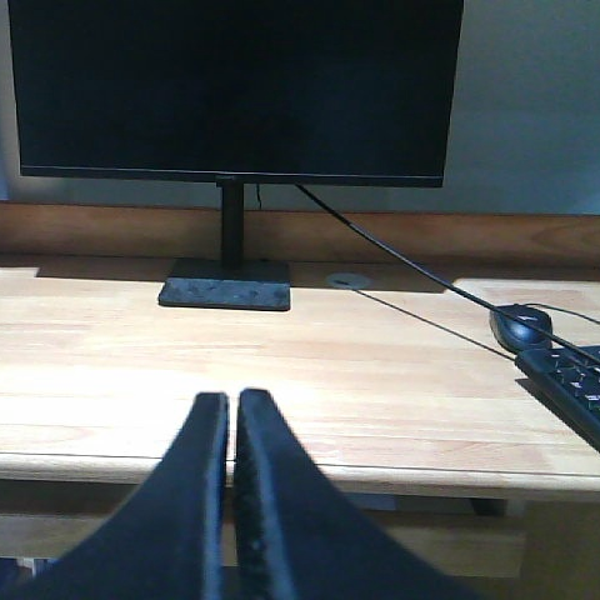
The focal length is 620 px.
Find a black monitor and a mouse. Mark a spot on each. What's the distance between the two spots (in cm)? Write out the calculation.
Black monitor: pixel (234, 89), depth ≈ 75.3 cm
Mouse: pixel (519, 329), depth ≈ 68.8 cm
Offset across the image ≈ 42.5 cm
Depth offset = 75.3 - 68.8 = 6.5 cm
Distance = √(offset across the image² + depth offset²) = √(42.5² + 6.5²) = 43.0 cm
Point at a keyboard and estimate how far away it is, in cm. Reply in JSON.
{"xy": [591, 394], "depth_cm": 54.8}
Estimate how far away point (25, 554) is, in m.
0.553
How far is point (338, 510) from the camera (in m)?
0.079
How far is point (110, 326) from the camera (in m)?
0.768
